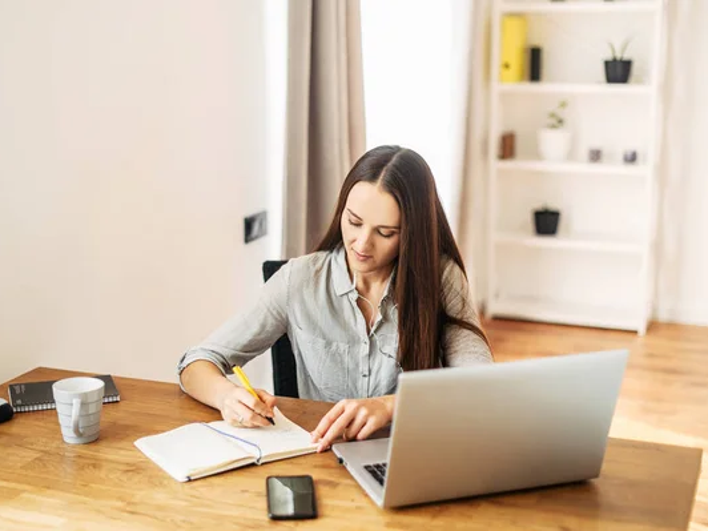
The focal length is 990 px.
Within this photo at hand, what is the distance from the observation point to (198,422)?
1.69 metres

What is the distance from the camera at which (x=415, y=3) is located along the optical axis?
158 inches

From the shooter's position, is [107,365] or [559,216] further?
[559,216]

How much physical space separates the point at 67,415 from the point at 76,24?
0.96 metres

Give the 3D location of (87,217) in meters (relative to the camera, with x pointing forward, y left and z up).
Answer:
(2.23, 0.60, 0.11)

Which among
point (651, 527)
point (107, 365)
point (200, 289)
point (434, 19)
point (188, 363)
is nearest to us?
point (651, 527)

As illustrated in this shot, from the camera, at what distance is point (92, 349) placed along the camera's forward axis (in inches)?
90.8

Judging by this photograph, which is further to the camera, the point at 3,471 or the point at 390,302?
the point at 390,302

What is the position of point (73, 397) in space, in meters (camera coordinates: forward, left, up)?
(1.56, 0.44, -0.21)

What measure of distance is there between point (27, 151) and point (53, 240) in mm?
211

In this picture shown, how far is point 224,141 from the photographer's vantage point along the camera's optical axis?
2.84 m

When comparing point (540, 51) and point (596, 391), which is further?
point (540, 51)

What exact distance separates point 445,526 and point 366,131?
227 centimetres

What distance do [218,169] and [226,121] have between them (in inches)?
5.7

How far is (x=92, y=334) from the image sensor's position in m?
2.30

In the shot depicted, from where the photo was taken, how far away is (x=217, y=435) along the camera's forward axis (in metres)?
1.61

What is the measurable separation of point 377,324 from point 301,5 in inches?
51.9

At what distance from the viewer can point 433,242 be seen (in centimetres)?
188

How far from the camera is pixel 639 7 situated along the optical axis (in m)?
4.34

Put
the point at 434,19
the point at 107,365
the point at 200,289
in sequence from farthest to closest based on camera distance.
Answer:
the point at 434,19, the point at 200,289, the point at 107,365

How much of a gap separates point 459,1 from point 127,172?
2296 mm

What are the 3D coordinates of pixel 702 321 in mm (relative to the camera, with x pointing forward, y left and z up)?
(4780, -1680, -270)

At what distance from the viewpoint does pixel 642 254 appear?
4799 mm
